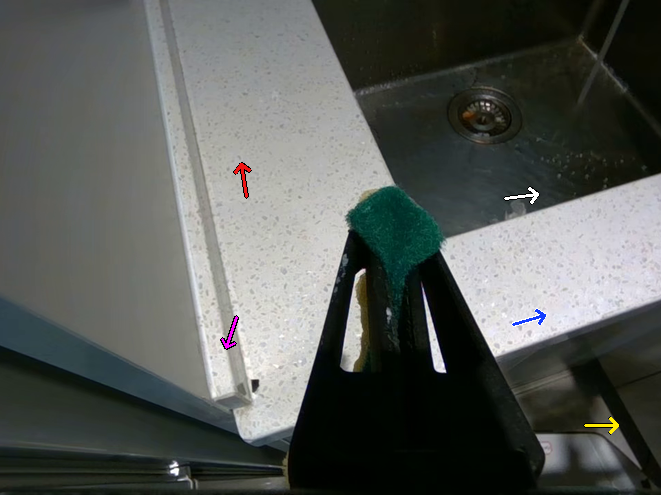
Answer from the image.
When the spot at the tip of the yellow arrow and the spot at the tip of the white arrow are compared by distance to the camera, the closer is the spot at the tip of the white arrow.
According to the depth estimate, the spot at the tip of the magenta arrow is 282 millimetres from the camera.
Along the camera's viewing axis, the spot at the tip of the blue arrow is 324 millimetres out.
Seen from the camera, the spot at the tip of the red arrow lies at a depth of 379 millimetres.
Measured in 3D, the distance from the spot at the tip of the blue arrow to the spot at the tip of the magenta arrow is 230 millimetres.
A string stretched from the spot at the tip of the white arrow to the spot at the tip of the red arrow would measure 466 millimetres.
